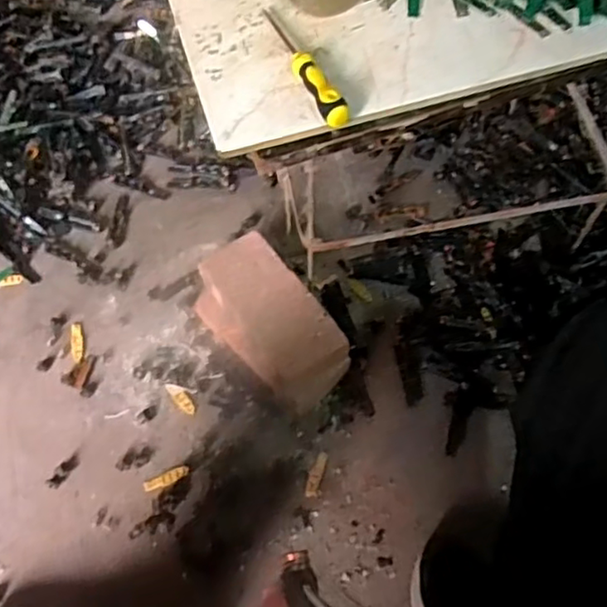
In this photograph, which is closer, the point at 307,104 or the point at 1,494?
the point at 307,104

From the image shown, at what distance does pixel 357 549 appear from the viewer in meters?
0.762

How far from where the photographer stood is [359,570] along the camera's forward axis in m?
0.748

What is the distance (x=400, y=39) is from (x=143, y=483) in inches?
23.29

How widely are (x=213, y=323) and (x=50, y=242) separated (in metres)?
0.288

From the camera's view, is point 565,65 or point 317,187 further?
point 317,187

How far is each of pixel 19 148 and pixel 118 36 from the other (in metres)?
0.295

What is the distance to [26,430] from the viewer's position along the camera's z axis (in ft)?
2.739

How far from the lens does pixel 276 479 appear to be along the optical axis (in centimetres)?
80.0

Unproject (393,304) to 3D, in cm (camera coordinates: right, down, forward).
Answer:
(12.8, 0.2, 91.3)

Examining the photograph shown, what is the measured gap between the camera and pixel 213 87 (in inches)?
20.97

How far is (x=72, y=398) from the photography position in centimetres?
85.7

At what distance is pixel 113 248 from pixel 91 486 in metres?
0.353

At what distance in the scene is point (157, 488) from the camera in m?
0.800

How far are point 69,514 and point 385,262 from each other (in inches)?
21.35

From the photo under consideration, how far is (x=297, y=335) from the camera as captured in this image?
0.792 metres

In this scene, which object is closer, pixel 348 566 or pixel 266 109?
pixel 266 109

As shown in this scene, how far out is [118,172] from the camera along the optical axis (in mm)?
1017

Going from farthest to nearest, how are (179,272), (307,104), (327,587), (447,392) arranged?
(179,272) → (447,392) → (327,587) → (307,104)

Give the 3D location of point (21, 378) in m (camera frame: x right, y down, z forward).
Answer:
(-0.386, 0.103, 0.868)

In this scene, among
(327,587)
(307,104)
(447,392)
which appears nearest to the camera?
(307,104)

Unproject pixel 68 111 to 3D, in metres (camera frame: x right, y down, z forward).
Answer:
(-0.375, -0.306, 1.019)

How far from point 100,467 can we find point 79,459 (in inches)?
1.23
